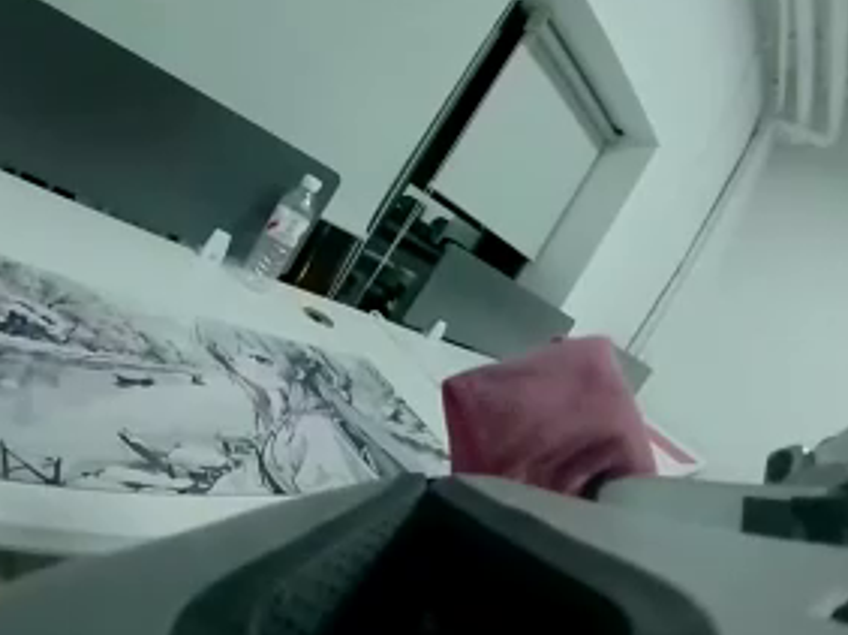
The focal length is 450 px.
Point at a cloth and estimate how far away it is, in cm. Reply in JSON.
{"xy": [554, 419], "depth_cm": 16.7}
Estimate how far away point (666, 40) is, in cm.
146.5
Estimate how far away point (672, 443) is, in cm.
201.5
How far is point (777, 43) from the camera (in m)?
2.022
